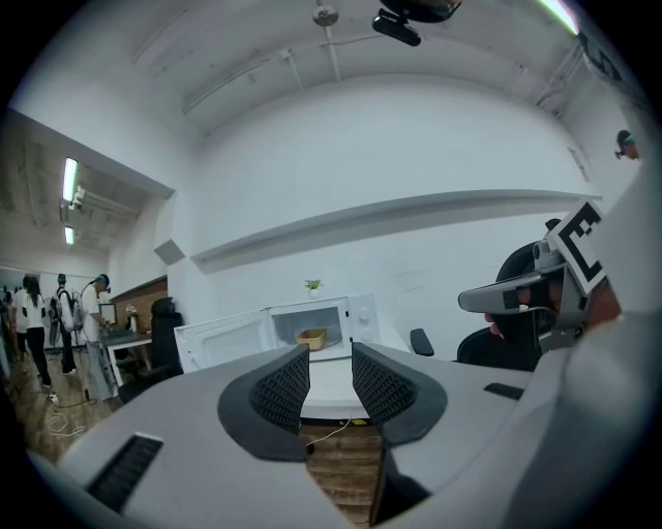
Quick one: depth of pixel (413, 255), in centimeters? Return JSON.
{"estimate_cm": 91.4}
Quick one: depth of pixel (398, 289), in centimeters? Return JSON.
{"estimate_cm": 90.9}
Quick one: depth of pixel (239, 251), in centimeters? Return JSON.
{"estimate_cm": 115.7}
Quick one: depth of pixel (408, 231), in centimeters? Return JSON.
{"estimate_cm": 93.4}
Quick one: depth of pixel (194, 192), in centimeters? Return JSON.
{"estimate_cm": 118.7}
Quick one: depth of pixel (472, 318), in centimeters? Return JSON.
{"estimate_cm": 79.2}
